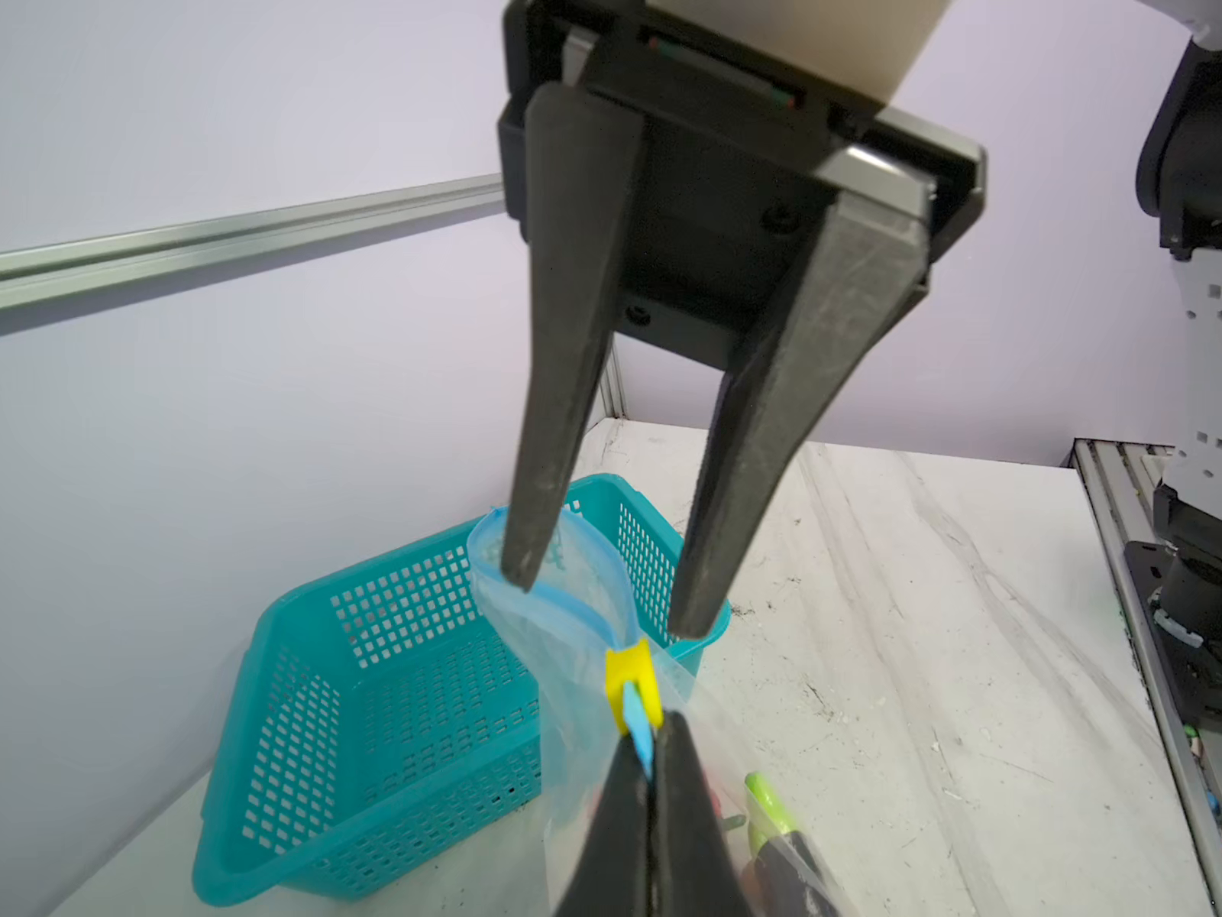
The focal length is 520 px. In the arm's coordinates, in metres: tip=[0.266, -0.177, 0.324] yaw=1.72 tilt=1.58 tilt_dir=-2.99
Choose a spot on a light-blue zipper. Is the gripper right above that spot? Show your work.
Light-blue zipper: at (641, 726)
Going straight down, the gripper lands at: (654, 749)
Offset right in the image ≈ -0.001 m
Offset up in the image ≈ -0.004 m
Image right, in the arm's axes = (cos(yaw), sin(yaw)) = (cos(1.72), sin(1.72)) = (-0.149, 0.989)
Image up, in the arm's axes = (-sin(yaw), cos(yaw)) = (-0.989, -0.149)
Move = offset right × image right + offset up × image up = -0.001 × (-0.149, 0.989) + (-0.004) × (-0.989, -0.149) = (0.004, 0.000) m
New position = tip + move = (0.266, -0.177) + (0.004, 0.000) = (0.270, -0.177) m
Length of the move = √(0.004² + 0.000²) = 0.004 m
Lined up (within 0.02 m)? 0.004 < 0.02, so yes
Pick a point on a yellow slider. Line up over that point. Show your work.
Yellow slider: at (637, 673)
Going straight down, the gripper lands at: (654, 749)
Offset right in the image ≈ -0.001 m
Offset up in the image ≈ 0.006 m
Image right, in the arm's axes = (cos(yaw), sin(yaw)) = (cos(1.72), sin(1.72)) = (-0.149, 0.989)
Image up, in the arm's axes = (-sin(yaw), cos(yaw)) = (-0.989, -0.149)
Move = offset right × image right + offset up × image up = -0.001 × (-0.149, 0.989) + 0.006 × (-0.989, -0.149) = (-0.006, -0.002) m
New position = tip + move = (0.266, -0.177) + (-0.006, -0.002) = (0.260, -0.179) m
Length of the move = √((-0.006)² + (-0.002)²) = 0.006 m
Lined up already (within 0.02 m)? 0.006 < 0.02, so yes
